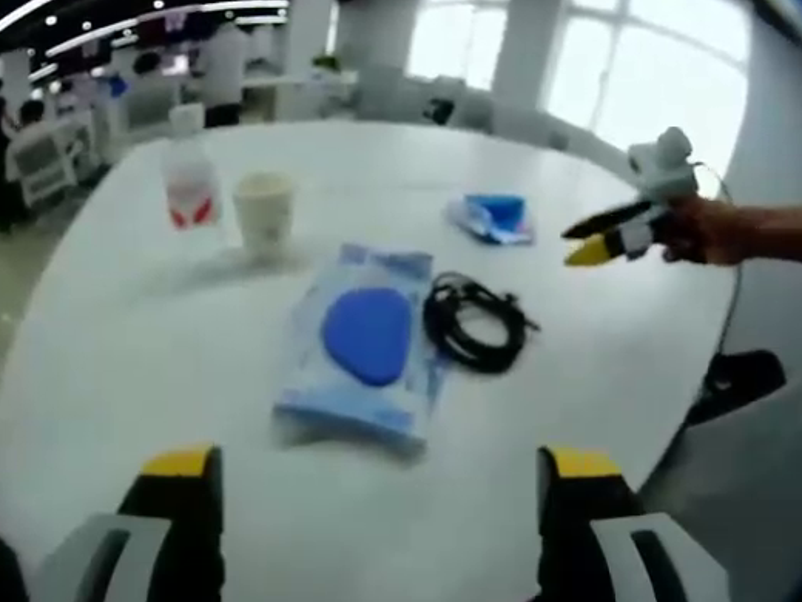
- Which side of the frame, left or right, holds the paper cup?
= left
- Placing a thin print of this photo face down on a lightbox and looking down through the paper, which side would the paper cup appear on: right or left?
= right
